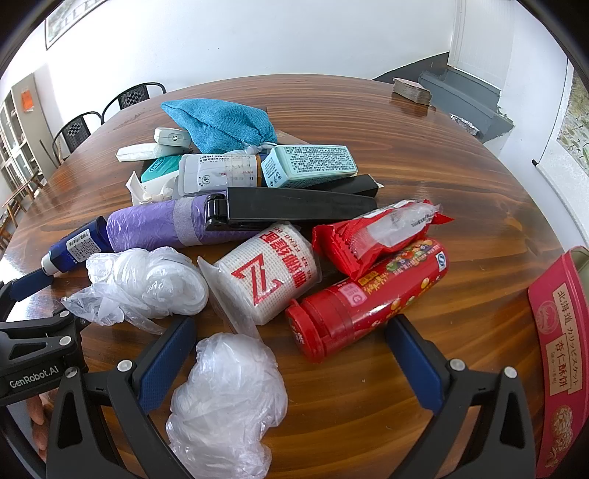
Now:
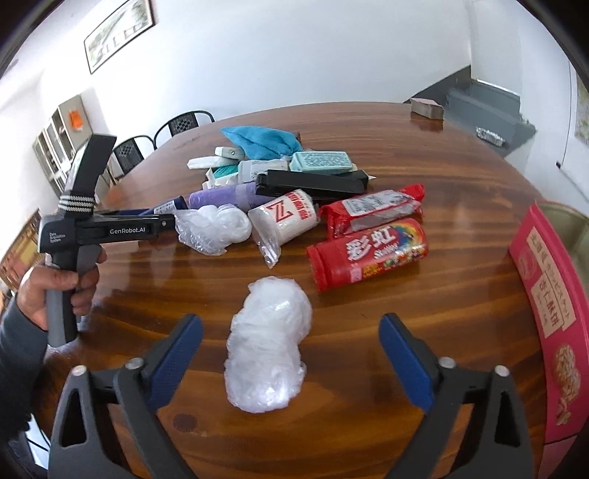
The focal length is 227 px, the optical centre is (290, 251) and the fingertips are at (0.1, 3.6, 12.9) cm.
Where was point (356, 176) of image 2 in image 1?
[363, 186]
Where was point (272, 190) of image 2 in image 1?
[238, 224]
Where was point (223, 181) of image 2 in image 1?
[157, 189]
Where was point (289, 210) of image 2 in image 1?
[276, 278]
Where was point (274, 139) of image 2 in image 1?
[236, 118]
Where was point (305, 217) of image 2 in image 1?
[302, 283]
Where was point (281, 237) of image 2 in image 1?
[259, 321]
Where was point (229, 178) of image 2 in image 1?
[166, 184]
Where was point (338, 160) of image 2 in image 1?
[338, 161]
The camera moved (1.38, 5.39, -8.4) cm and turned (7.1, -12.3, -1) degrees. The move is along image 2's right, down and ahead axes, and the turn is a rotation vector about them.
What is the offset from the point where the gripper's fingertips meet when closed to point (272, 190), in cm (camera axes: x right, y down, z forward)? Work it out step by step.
Same point in image 1: (238, 224)
Lens distortion: small
With the camera's turn undone = (238, 224) rotated by (-7.1, 12.3, 1) degrees = (288, 252)
Parallax in y = 252 - 190 = 62 px
Pixels from centre = 252 - 251 = 1 px
Depth = (focal length * move down - pixels from centre * move ahead) / parallax = (227 * 5.39 - 1 * (-8.4)) / 62 = (1223.53 - (-8.4)) / 62 = 1231.93 / 62 = 19.9 cm
Right of the camera ≈ -1.5 cm
Down from the camera ≈ -5.5 cm
Offset = (right, down, depth) - fingertips = (-1.5, -5.5, 19.9) - (0.1, 3.6, 12.9) = (-1.6, -9.1, 7.0) cm
If I closed now, would that point be between the fingertips? no
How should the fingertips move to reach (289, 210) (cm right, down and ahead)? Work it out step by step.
Same point in image 1: (276, 278)
Lens distortion: small
With the camera's turn undone = (276, 278) rotated by (-7.1, 12.3, 1) degrees = (325, 308)
Parallax in y = 308 - 210 = 98 px
Pixels from centre = 308 - 251 = 57 px
Depth = (focal length * move down - pixels from centre * move ahead) / parallax = (227 * 5.39 - 57 * (-8.4)) / 98 = (1223.53 - (-478.8)) / 98 = 1702.33 / 98 = 17.4 cm
Right of the camera = (x - centre x) * depth / focal length = (289 - 290) * 17.4 / 227 = -0.1 cm
Down from the camera = (y - centre y) * depth / focal length = (210 - 251) * 17.4 / 227 = -3.1 cm
Offset = (right, down, depth) - fingertips = (-0.1, -3.1, 17.4) - (0.1, 3.6, 12.9) = (-0.2, -6.7, 4.5) cm
If I closed now, would that point be between the fingertips? no
